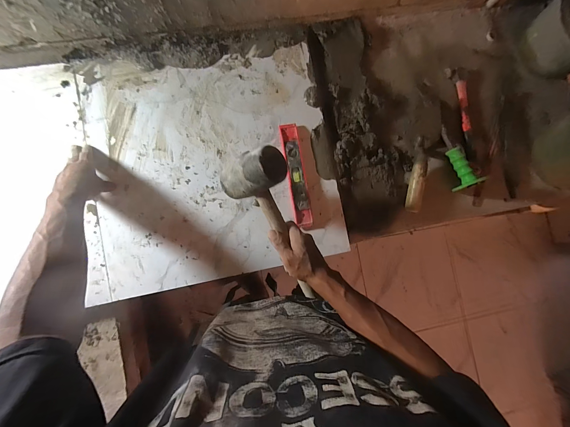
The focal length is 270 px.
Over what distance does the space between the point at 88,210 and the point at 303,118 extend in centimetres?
47.9

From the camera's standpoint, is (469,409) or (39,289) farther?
(39,289)

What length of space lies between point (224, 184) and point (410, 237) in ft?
3.696

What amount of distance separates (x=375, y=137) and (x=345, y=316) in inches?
16.06

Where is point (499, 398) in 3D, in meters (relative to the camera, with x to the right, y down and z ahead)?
(1.080, 0.934, 1.348)

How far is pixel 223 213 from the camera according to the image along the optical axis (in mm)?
564

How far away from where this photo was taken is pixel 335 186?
59.3 cm

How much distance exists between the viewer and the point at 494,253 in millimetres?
1359

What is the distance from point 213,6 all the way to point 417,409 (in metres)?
0.696

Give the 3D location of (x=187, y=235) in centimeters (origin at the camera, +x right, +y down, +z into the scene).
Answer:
(-20.1, 4.5, 55.3)

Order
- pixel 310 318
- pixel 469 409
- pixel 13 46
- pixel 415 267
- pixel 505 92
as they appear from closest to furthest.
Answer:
pixel 469 409 < pixel 310 318 < pixel 13 46 < pixel 505 92 < pixel 415 267

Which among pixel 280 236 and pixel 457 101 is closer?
pixel 280 236

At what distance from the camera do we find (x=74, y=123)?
543mm

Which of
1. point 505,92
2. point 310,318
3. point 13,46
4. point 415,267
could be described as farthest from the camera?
point 415,267

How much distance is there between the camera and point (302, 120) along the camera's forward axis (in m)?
0.593

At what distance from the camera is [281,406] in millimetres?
248

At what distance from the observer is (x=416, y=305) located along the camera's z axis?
4.333ft

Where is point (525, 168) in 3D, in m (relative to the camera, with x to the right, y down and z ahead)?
(0.586, -0.109, 0.651)

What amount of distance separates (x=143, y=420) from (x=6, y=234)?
1.948ft

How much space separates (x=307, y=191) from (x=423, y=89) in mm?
383

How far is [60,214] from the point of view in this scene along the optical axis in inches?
14.98

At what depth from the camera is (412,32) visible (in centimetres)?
65.6

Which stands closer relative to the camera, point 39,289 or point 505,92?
point 39,289
